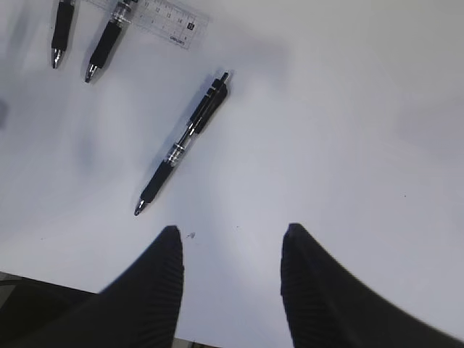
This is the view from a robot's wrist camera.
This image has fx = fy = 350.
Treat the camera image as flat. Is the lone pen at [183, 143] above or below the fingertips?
above
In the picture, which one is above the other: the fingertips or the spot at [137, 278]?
the fingertips
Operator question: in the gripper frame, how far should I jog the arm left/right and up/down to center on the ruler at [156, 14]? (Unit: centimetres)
left by 5.7 and up by 6.0
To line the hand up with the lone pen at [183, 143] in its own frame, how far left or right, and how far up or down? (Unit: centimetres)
left by 3.6 and down by 4.1
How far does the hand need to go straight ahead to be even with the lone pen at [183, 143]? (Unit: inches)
7.4
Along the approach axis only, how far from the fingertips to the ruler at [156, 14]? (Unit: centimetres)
22.6
